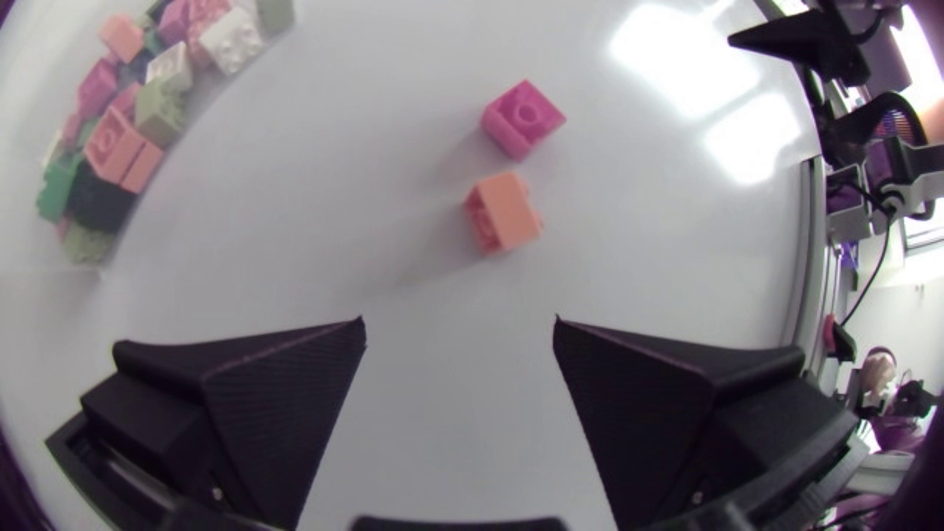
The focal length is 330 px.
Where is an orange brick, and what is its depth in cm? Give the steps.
Position in the image: (503, 211)
Edge pixels: (485, 179), (516, 248)
Apparent span = sqrt((516 - 485)^2 + (248 - 179)^2) = 76 px
Real span ≈ 3.1 cm
Distance from the camera = focal length * real span / apparent span = 330 * 3.1 / 76 = 13.5 cm
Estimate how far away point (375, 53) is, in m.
0.176
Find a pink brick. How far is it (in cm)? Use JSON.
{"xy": [525, 117], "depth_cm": 16.5}
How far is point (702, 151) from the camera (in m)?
0.206
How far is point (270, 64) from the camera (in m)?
0.165
